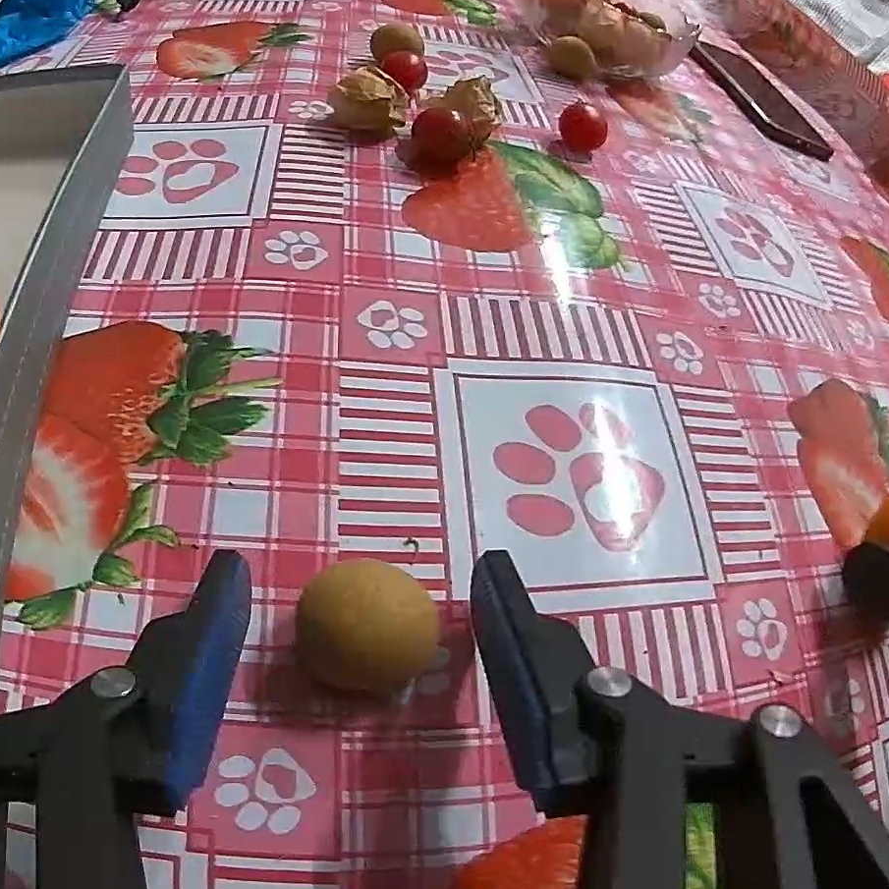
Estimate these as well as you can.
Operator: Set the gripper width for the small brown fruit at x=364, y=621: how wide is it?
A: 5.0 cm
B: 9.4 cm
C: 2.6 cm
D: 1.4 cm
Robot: C: 2.6 cm
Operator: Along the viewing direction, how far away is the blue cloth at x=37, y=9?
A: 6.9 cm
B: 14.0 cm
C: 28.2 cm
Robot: C: 28.2 cm
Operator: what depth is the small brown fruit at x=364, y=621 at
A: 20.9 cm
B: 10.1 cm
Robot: B: 10.1 cm
